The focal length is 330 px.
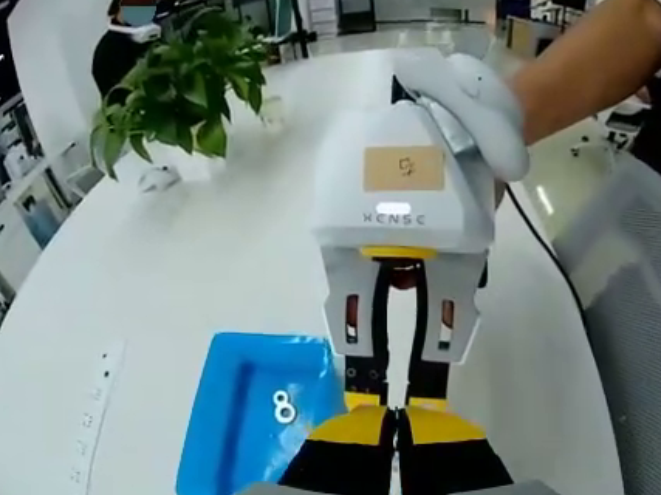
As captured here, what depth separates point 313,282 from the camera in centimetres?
39.5

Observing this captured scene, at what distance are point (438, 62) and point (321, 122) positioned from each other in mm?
712

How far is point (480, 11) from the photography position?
418.5 centimetres

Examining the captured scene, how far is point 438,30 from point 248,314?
19.471 feet

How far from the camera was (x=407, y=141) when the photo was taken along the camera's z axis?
99mm

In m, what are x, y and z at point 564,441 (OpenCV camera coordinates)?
(0.197, 0.173, 0.194)

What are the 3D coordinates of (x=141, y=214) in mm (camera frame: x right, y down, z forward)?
(-421, -75, 633)

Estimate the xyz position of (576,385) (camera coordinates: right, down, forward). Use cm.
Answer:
(22.9, 13.4, 22.6)

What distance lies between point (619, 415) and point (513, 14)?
6.033 m

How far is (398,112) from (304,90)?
104.9cm

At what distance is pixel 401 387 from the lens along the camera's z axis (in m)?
0.278

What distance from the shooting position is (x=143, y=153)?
560 mm

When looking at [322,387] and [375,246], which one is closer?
[375,246]

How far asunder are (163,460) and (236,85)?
57.7 cm

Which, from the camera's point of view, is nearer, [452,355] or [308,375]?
[452,355]

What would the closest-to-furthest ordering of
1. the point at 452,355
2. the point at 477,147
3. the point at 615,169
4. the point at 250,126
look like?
the point at 477,147 → the point at 452,355 → the point at 615,169 → the point at 250,126

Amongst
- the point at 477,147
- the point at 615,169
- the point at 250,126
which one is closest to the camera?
the point at 477,147

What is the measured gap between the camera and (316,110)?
84.1 cm

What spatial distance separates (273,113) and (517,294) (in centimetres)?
65.8

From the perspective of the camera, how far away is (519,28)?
3371mm

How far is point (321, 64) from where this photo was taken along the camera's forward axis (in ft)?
4.391

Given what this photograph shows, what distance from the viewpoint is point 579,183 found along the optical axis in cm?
153.0

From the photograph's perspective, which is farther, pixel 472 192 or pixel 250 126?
pixel 250 126
